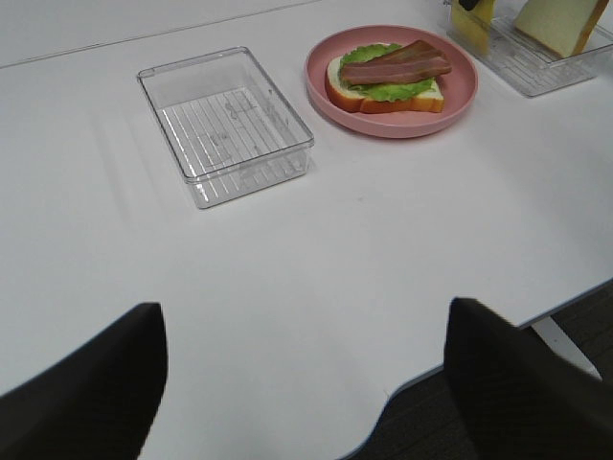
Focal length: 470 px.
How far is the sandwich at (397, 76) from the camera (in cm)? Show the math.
Real size ≈ 13.6 cm
Edge pixels: (325, 78), (438, 76)
Size in pixels = sqrt((438 - 325)^2 + (78 - 76)^2) = 113 px
Distance = focal length * real size / size in pixels = 470 * 13.6 / 113 = 56.6 cm
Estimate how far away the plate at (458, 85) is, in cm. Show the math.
Real size ≈ 20.3 cm
Edge pixels: (306, 81), (477, 81)
Size in pixels = 477 - 306 = 171 px
Distance = focal length * real size / size in pixels = 470 * 20.3 / 171 = 55.8 cm
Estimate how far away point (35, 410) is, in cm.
7.2
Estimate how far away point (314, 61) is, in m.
0.607
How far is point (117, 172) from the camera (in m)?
0.499
